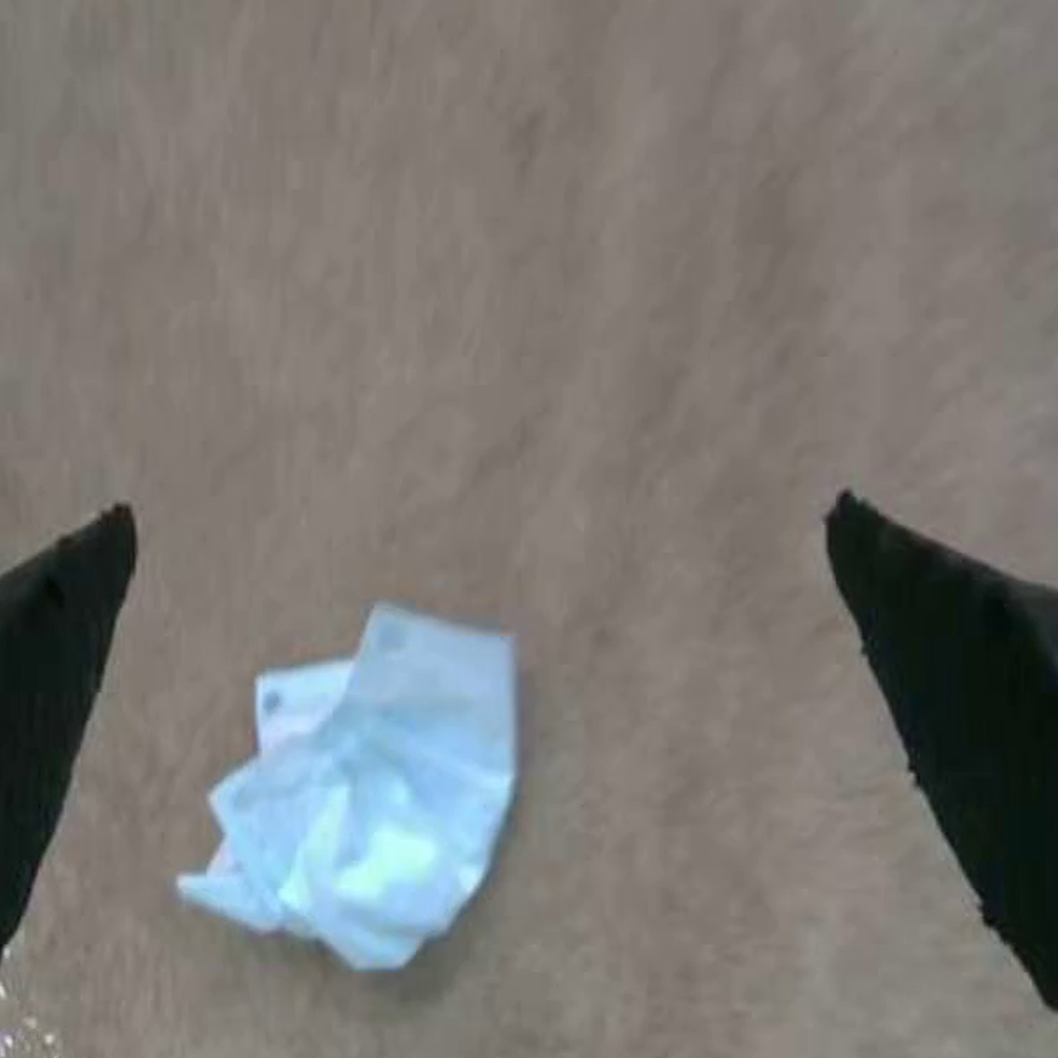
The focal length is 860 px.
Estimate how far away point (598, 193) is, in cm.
32.6
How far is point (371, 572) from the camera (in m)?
0.327
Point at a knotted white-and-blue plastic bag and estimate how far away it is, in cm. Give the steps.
Pixel: (361, 821)
Edge pixels: (257, 736), (500, 828)
Span in the image = sqrt((500 - 257)^2 + (828 - 736)^2) = 260 px
Real span: about 9.6 cm
Distance = focal length * real span / span in the image = 860 * 9.6 / 260 = 31.8 cm
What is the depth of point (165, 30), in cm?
37.3
